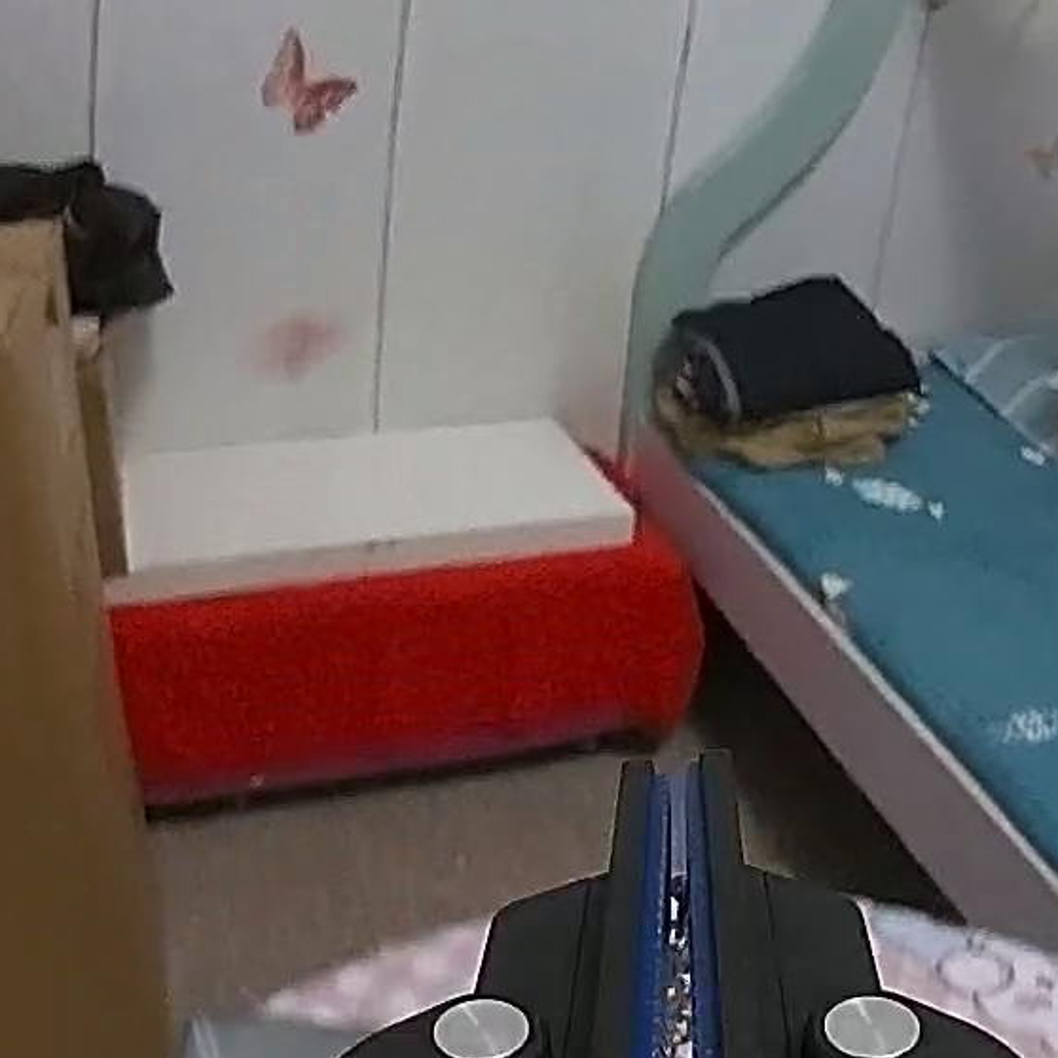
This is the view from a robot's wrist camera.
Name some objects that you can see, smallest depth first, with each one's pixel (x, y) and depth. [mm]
1. red fabric box: [357, 677]; 1389 mm
2. folded black clothing: [801, 346]; 1586 mm

